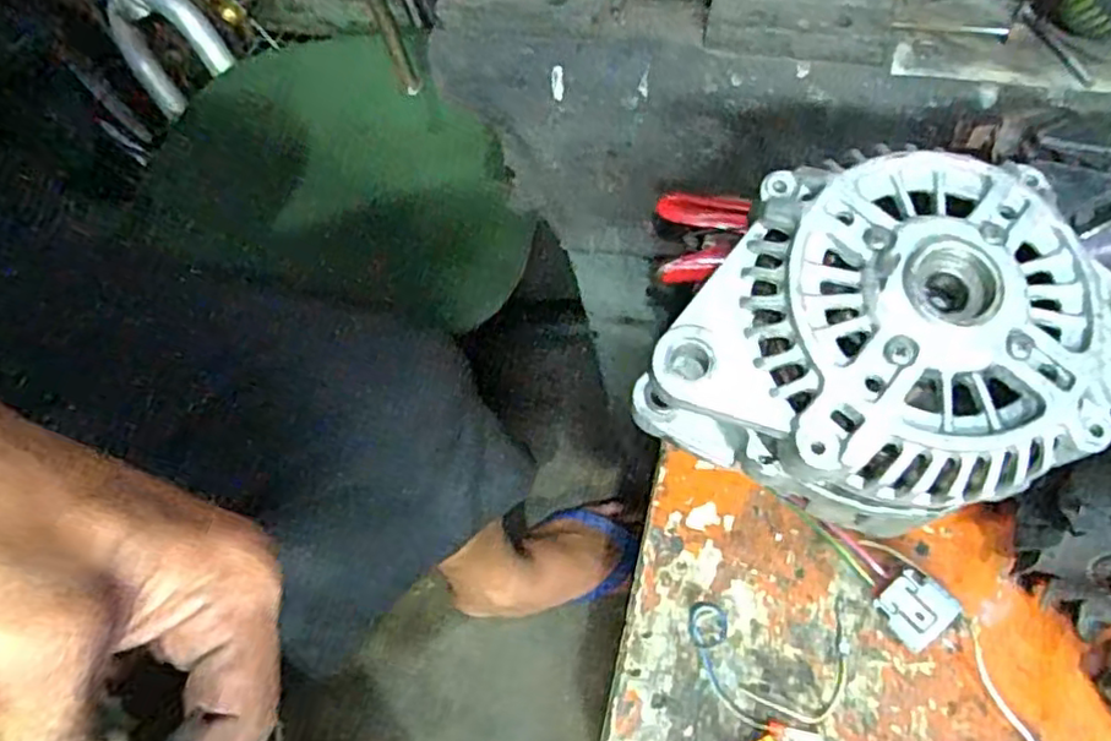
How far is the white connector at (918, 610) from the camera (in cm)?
32.2
